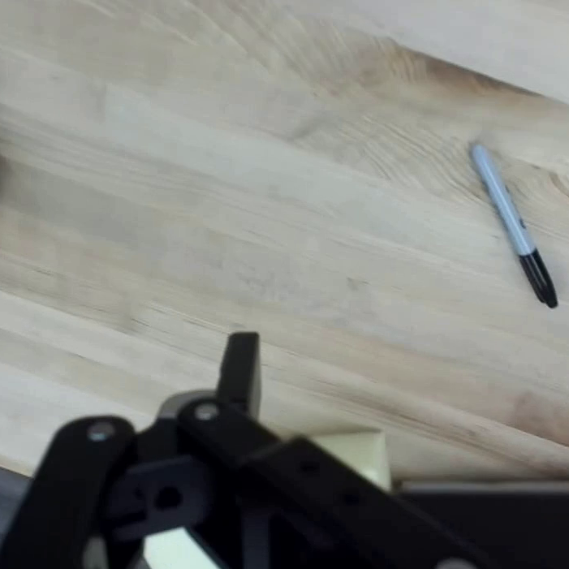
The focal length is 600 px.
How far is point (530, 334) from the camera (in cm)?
45.5
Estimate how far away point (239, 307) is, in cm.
48.8
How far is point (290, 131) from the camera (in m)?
0.408
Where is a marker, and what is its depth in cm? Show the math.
Pixel: (521, 240)
Opposite edges: (475, 144), (553, 307)
Apparent size = √((553 − 475)² + (307 − 144)²) = 181 px
Real size ≈ 13.2 cm
Distance from the camera = focal length × real size ÷ apparent size = 600 × 13.2 ÷ 181 = 43.8 cm
